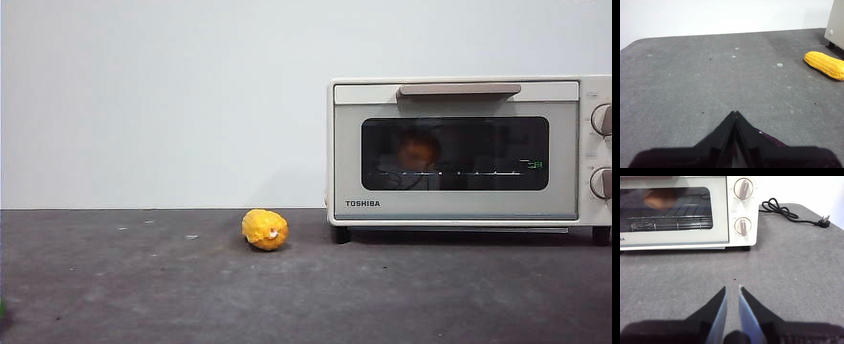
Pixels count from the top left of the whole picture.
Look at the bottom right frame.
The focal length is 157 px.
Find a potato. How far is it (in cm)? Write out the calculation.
Position in the image: (660, 197)
Edges: (660, 189), (660, 209)
Span in the image = 209 − 189 = 20 px
Physical span ≈ 4.1 cm
Depth = focal length × physical span / span in the image = 157 × 4.1 / 20 = 32.2 cm
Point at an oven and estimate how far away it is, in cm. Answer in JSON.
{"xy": [719, 214], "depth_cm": 33.8}
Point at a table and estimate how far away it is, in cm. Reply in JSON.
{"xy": [788, 267], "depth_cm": 35.5}
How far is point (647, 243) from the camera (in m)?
0.363
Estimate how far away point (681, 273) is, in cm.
33.4
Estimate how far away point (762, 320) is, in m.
0.079
